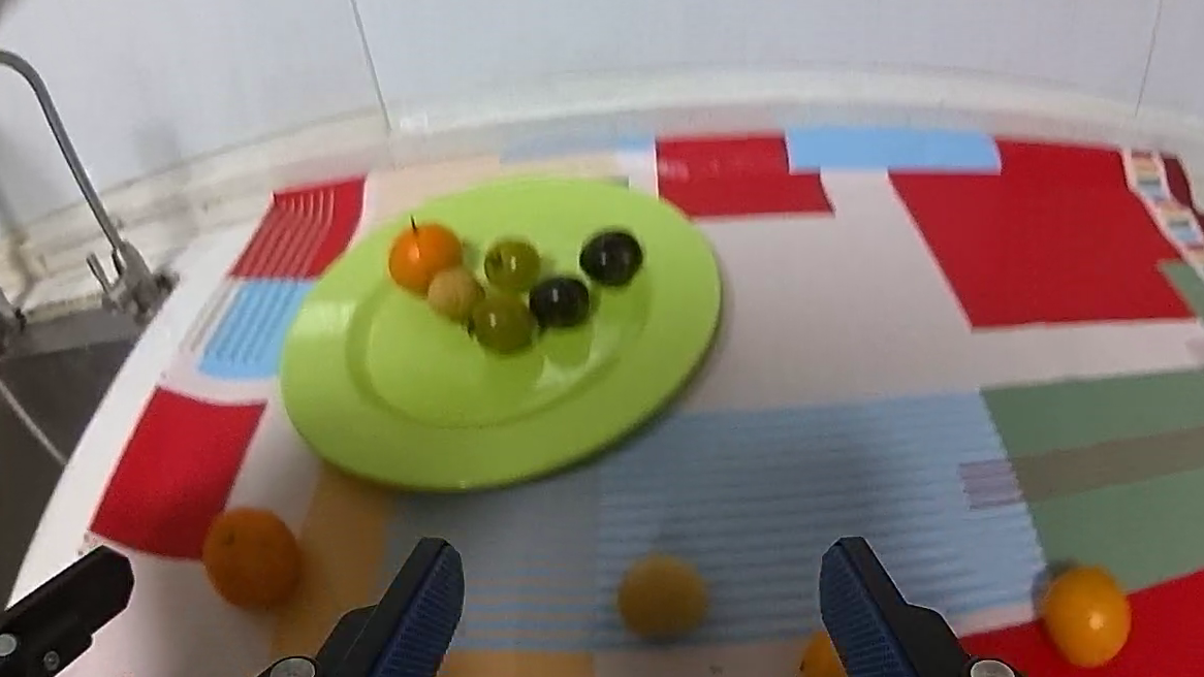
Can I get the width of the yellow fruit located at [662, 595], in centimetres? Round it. Around 3 centimetres, I'd say.
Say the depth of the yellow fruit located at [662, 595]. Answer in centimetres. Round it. Estimated at 19 centimetres.
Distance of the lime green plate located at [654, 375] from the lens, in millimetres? I'd estimate 256 millimetres.
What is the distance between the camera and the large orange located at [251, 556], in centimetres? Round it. The depth is 19 centimetres.
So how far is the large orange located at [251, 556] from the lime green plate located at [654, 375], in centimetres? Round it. Looks like 17 centimetres.
